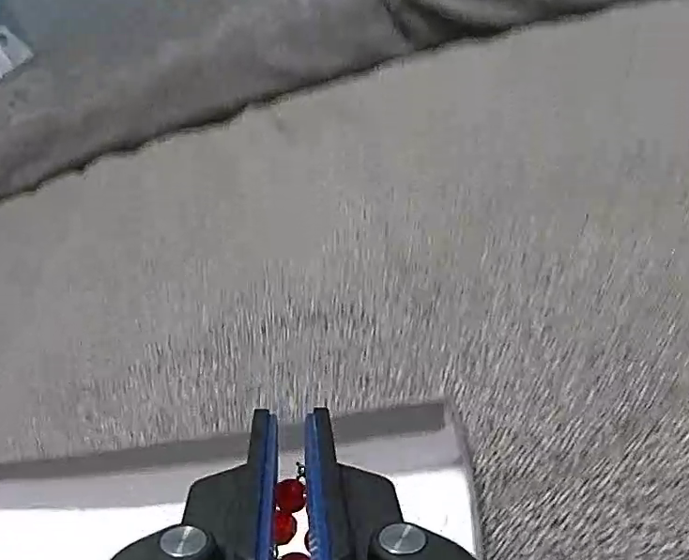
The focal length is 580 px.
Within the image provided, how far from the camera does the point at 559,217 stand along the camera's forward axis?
11.55 inches

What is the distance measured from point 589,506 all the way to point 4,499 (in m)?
0.282

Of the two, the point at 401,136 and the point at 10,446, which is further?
the point at 401,136

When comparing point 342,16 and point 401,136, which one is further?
point 342,16

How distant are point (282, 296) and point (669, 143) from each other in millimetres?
254

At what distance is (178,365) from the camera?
314mm

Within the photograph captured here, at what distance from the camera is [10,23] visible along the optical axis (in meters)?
1.901

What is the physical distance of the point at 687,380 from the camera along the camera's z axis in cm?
18.3

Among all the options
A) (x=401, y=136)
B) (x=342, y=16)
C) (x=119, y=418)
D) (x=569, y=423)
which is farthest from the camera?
(x=342, y=16)

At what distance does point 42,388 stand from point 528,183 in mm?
340

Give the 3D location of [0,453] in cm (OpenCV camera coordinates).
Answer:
(-21.4, 11.0, 30.5)

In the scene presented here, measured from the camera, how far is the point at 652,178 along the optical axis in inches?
11.32

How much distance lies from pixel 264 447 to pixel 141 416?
21.4 cm

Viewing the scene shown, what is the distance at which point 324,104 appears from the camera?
0.572m

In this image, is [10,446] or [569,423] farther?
[10,446]

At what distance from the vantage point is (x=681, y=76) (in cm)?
36.0

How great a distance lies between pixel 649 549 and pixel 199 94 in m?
0.661

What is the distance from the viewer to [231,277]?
1.220ft

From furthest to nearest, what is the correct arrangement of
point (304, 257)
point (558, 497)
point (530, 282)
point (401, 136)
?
1. point (401, 136)
2. point (304, 257)
3. point (530, 282)
4. point (558, 497)

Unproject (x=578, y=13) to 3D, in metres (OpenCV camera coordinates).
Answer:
(0.253, -0.279, 0.530)

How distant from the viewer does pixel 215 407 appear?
27.6cm

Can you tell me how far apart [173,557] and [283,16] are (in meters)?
0.665

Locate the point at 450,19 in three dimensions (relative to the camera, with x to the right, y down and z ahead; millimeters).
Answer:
(116, -273, 560)
